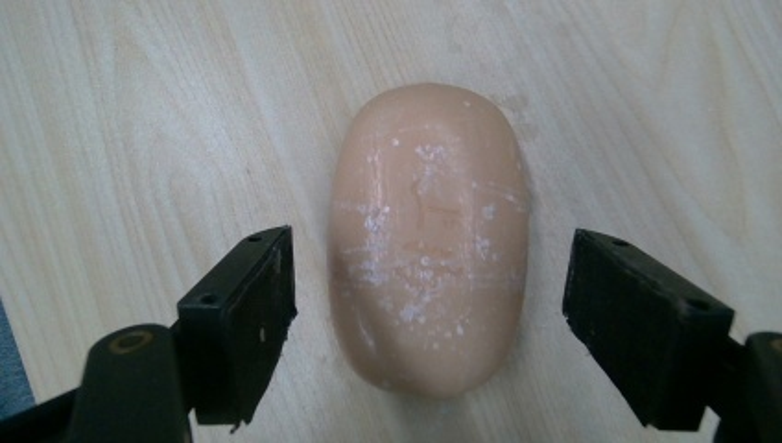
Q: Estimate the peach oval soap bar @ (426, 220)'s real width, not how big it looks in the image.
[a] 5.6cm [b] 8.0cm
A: [a] 5.6cm
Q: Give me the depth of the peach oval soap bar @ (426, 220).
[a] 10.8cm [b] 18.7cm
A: [a] 10.8cm
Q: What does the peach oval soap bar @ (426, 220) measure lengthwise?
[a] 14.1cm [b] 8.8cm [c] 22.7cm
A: [b] 8.8cm
